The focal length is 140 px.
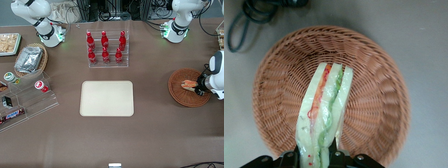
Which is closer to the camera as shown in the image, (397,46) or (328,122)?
(328,122)

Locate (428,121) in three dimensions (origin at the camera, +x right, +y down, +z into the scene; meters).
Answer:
(0.172, 0.069, 0.260)

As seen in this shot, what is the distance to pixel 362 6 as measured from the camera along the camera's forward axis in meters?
0.26

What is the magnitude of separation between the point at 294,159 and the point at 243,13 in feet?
1.00

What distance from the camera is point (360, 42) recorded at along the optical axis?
21.6 centimetres

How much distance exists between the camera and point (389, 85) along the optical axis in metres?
0.23

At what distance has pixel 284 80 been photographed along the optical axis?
0.28 meters

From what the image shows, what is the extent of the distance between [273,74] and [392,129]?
0.24 m

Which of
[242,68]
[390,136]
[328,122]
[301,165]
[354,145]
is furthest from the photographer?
[242,68]

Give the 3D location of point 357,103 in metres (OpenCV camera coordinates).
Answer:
(0.040, 0.038, 0.270)

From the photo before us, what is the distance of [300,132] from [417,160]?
0.860ft

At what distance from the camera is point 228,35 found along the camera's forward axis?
1.015 feet

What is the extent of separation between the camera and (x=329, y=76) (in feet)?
0.55

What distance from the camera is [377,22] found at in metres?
0.26

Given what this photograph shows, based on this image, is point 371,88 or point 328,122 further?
point 371,88

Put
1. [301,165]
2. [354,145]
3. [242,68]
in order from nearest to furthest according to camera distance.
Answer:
[301,165] → [354,145] → [242,68]

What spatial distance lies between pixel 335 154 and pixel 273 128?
0.21 metres

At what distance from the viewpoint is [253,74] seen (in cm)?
32.0

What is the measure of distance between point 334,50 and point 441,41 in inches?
7.15

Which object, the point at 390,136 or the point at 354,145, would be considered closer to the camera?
the point at 390,136

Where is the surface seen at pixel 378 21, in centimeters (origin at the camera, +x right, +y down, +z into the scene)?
(7.7, -11.3, 25.6)

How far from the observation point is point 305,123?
0.14 m
